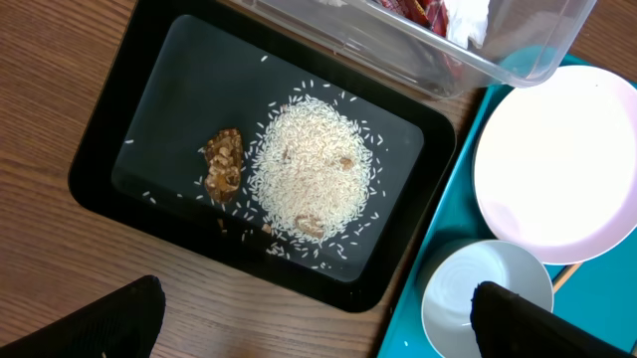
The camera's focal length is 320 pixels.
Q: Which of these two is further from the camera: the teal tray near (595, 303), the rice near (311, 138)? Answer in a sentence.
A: In this photo, of the teal tray near (595, 303) and the rice near (311, 138), the more distant one is the teal tray.
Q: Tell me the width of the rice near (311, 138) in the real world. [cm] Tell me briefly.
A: The rice near (311, 138) is approximately 10.6 centimetres in width.
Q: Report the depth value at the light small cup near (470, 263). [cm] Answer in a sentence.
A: Along the camera's viewing axis, the light small cup near (470, 263) is 31.6 centimetres out.
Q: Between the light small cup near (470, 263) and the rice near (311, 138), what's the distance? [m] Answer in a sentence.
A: The distance from the light small cup near (470, 263) to the rice near (311, 138) is 0.197 metres.
